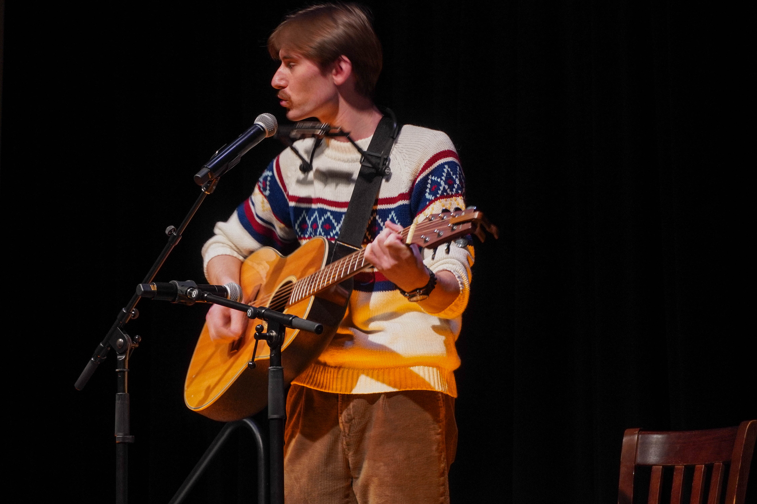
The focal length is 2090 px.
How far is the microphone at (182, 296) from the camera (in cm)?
409.4
